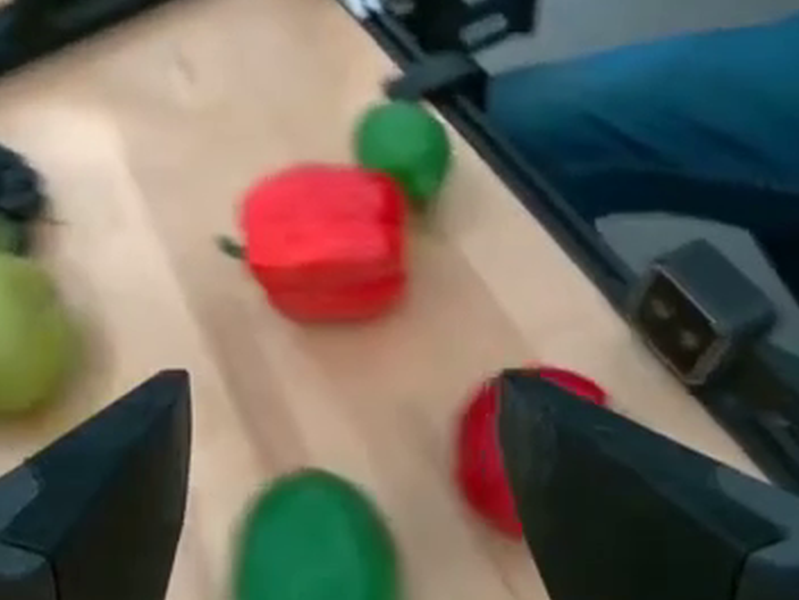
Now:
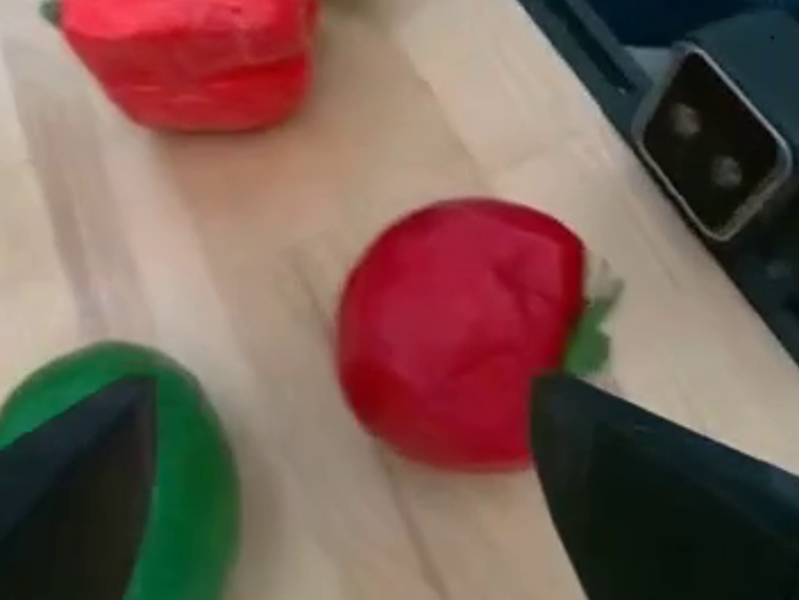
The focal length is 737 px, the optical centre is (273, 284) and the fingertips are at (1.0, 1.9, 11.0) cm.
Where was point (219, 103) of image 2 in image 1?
[346, 303]
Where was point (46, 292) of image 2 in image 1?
[233, 437]
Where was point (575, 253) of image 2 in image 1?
[602, 402]
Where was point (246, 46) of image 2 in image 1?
[367, 268]
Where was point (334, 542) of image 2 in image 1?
out of view
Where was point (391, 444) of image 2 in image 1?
[497, 530]
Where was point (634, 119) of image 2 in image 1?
[628, 306]
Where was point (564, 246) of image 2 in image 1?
[594, 398]
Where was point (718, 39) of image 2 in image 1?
[673, 262]
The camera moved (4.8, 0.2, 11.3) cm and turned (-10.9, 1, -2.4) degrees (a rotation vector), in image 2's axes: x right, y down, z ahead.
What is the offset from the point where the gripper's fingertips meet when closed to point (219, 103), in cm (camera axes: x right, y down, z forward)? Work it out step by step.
In image 1: (346, 303)
Lens distortion: small
Without the rotation = (346, 303) rotated by (10.9, -1, 2.4) degrees = (336, 165)
Shift in x = 336 - 219 = 117 px
Pixels from centre = 336 - 273 = 63 px
Depth = (focal length * move right - pixels from centre * move ahead) / shift = (737 * 4.8 - 63 * 11.3) / 117 = (3537.6 - 711.9) / 117 = 2825.7 / 117 = 24.2 cm
Right of the camera = (x - centre x) * depth / focal length = (219 - 273) * 24.2 / 737 = -1.8 cm
Down from the camera = (y - centre y) * depth / focal length = (103 - 284) * 24.2 / 737 = -5.9 cm
Offset = (right, down, depth) - fingertips = (-1.8, -5.9, 24.2) - (1.0, 1.9, 11.0) = (-2.8, -7.8, 13.2) cm
If I closed now, would that point be between the fingertips? no
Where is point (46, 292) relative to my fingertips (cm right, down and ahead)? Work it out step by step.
In image 1: (233, 437)
Lens distortion: small
Without the rotation = (233, 437) rotated by (10.9, -1, 2.4) degrees = (218, 293)
Shift in x = 218 - 46 = 172 px
Pixels from centre = 218 - 273 = -55 px
Depth = (focal length * move right - pixels from centre * move ahead) / shift = (737 * 4.8 - (-55) * 11.3) / 172 = (3537.6 - (-621.5)) / 172 = 4159.1 / 172 = 24.2 cm
Right of the camera = (x - centre x) * depth / focal length = (46 - 273) * 24.2 / 737 = -7.5 cm
Down from the camera = (y - centre y) * depth / focal length = (292 - 284) * 24.2 / 737 = 0.3 cm
Offset = (right, down, depth) - fingertips = (-7.5, 0.3, 24.2) - (1.0, 1.9, 11.0) = (-8.5, -1.6, 13.2) cm
If I closed now, would that point be between the fingertips? no
